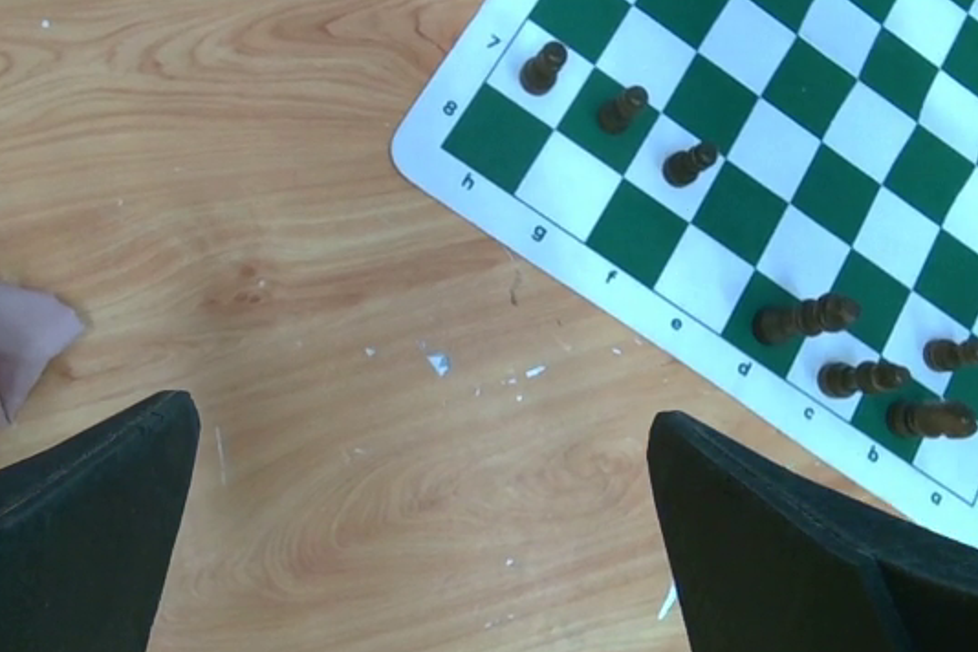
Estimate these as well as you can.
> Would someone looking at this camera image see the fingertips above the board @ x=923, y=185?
nope
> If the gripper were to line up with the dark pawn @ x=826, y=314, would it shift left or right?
right
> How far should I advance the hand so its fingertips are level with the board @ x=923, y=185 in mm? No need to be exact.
220 millimetres
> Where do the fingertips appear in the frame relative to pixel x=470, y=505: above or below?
above
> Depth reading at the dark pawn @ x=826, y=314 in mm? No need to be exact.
311 millimetres
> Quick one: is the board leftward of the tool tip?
nope
